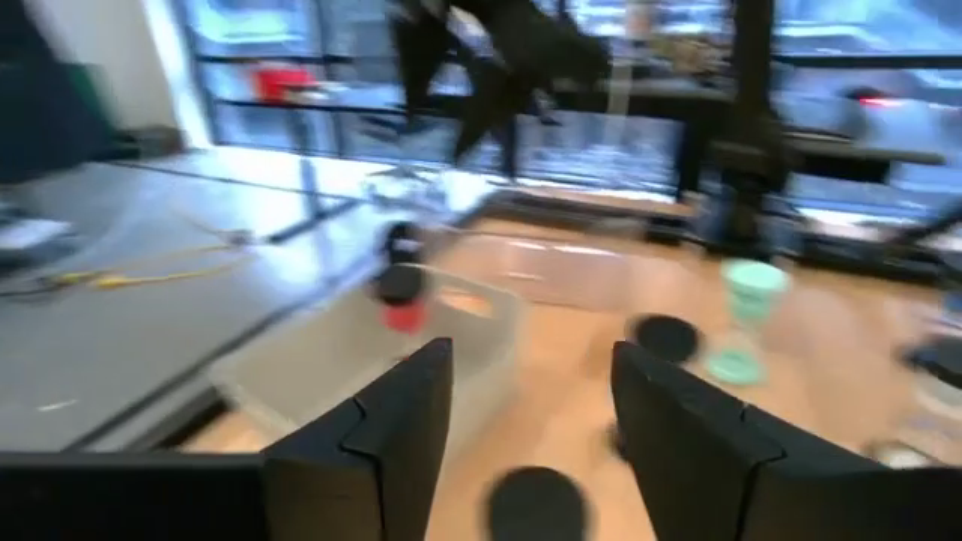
how far should the hand go to the side and up or down to be in front of the white bin located at x=289, y=376
(A) left: 0.160 meters, up: 0.142 meters
(B) right: 0.160 meters, up: 0.142 meters
(C) left: 0.160 meters, down: 0.142 meters
(D) right: 0.160 meters, down: 0.142 meters

C

How far off are the gripper fingertips from the teal sand timer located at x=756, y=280?
(A) 0.336 meters
(B) 0.704 meters
(C) 0.160 meters

A

fingertips to the white bin located at x=289, y=376, forward component along the approach axis only?
(A) 0.374 meters
(B) 0.631 meters
(C) 0.222 meters
(D) 0.132 meters

C

